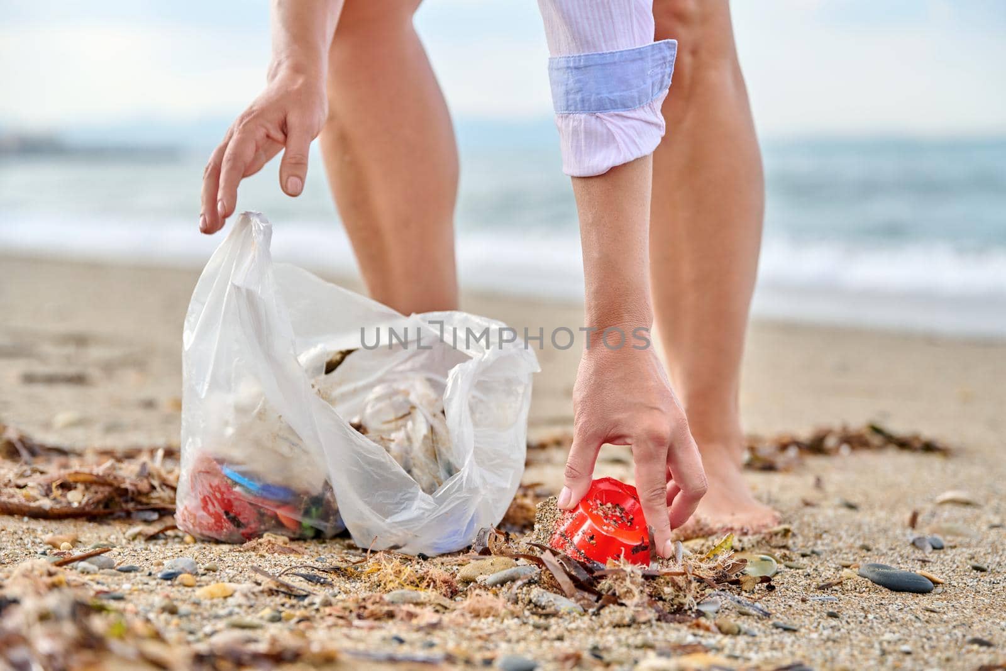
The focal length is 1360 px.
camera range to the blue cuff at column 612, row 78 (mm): 1050
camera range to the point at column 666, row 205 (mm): 1378
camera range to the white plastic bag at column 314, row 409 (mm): 1159
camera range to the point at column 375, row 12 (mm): 1386
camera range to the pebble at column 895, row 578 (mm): 1147
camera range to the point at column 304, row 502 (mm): 1196
